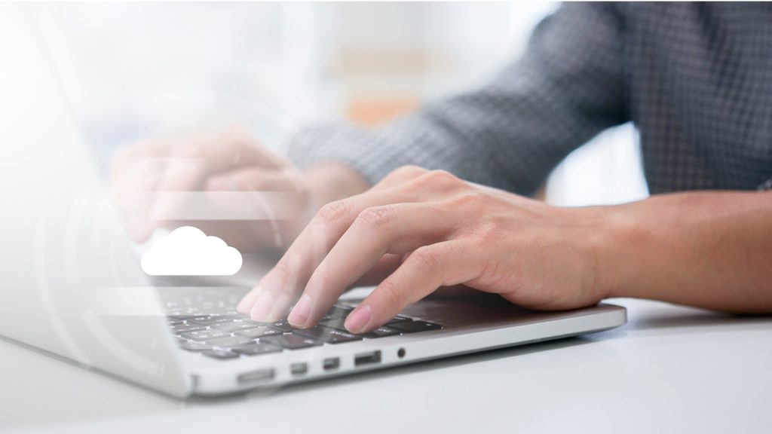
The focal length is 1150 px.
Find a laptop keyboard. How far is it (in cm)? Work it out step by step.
Position in the image: (258, 338)
Endpoints: (168, 319), (442, 327)
Size in the image = √((442 − 168)² + (327 − 319)²) = 274 px
Physical size ≈ 14.0 cm
Depth = focal length × physical size / size in the image = 1150 × 14.0 / 274 = 58.8 cm
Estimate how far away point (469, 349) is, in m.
0.587
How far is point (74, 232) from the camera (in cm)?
51.0
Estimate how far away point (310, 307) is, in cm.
59.6
